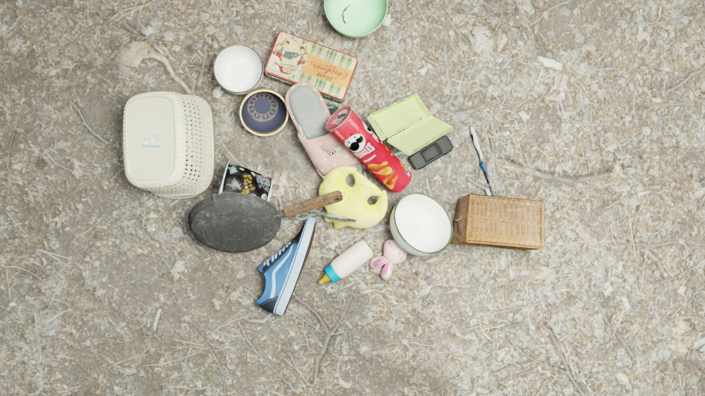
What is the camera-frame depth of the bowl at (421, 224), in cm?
117.8
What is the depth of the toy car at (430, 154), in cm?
122.2
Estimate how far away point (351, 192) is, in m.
1.15
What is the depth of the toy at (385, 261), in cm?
120.1
